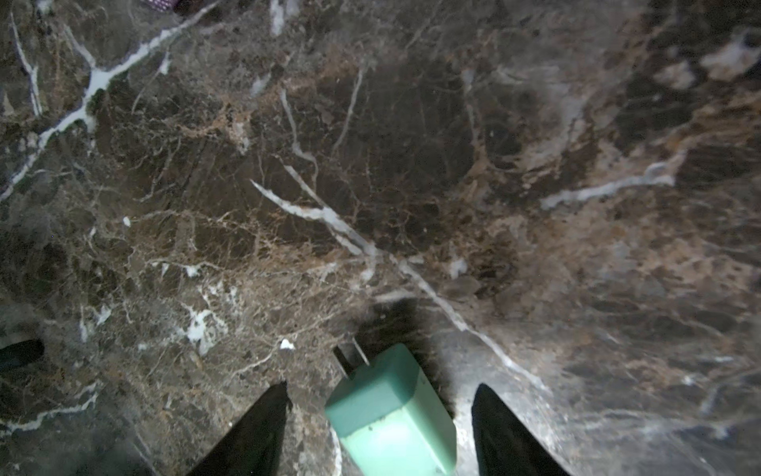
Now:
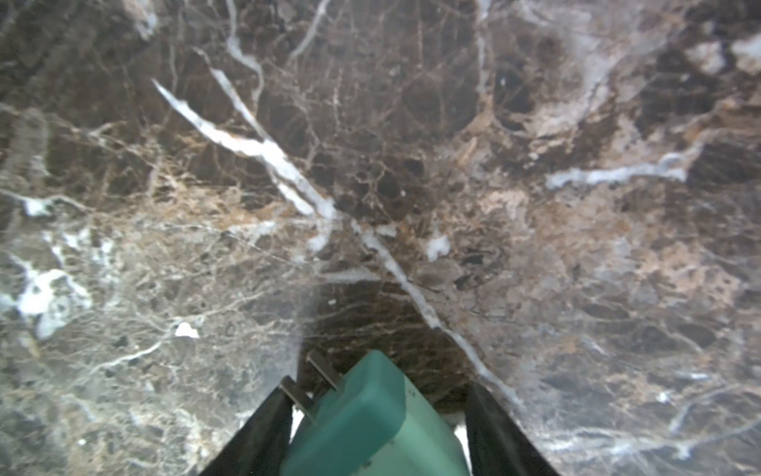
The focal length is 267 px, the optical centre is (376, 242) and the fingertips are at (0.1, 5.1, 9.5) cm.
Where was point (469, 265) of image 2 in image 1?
[485, 278]
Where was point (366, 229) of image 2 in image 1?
[400, 260]
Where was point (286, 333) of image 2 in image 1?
[353, 341]
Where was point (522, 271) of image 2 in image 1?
[531, 279]
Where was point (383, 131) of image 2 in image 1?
[404, 187]
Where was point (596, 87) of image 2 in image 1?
[573, 121]
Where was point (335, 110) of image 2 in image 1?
[368, 178]
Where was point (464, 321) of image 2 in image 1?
[487, 323]
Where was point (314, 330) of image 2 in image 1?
[372, 338]
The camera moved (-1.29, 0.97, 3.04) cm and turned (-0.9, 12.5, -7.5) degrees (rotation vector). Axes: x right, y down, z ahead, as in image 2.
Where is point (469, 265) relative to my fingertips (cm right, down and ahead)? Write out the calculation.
Match in image 1: (485, 278)
Lens distortion: small
With the camera's turn undone = (485, 278) rotated by (0.9, -12.5, 7.5) degrees = (417, 281)
Parallax in x = 417 - 469 = -52 px
Pixels from centre = 417 - 376 = 41 px
Depth = (focal length · move right - pixels from centre · move ahead) / parallax = (267 · (-1.29) - 41 · 3.04) / (-52) = (-344.43 - 124.64) / (-52) = -469.07 / (-52) = 9.0 cm
Right of the camera = (x - centre x) · depth / focal length = (469 - 376) · 9.0 / 267 = 3.1 cm
Down from the camera = (y - centre y) · depth / focal length = (265 - 242) · 9.0 / 267 = 0.8 cm
From the fingertips = (right, down, depth) - fingertips = (3.1, 0.8, 9.0) - (0.1, 5.1, 9.5) = (3.0, -4.3, -0.5) cm
Between the fingers? no
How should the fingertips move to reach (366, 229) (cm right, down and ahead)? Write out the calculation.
Match in image 1: (400, 260)
Lens distortion: small
With the camera's turn undone = (400, 260) rotated by (0.9, -12.5, 7.5) degrees = (339, 255)
Parallax in x = 339 - 366 = -27 px
Pixels from centre = 339 - 376 = -37 px
Depth = (focal length · move right - pixels from centre · move ahead) / parallax = (267 · (-1.29) - (-37) · 3.04) / (-27) = (-344.43 - (-112.48)) / (-27) = -231.95 / (-27) = 8.6 cm
Right of the camera = (x - centre x) · depth / focal length = (366 - 376) · 8.6 / 267 = -0.3 cm
Down from the camera = (y - centre y) · depth / focal length = (229 - 242) · 8.6 / 267 = -0.4 cm
From the fingertips = (right, down, depth) - fingertips = (-0.3, -0.4, 8.6) - (0.1, 5.1, 9.5) = (-0.4, -5.5, -0.9) cm
Between the fingers? no
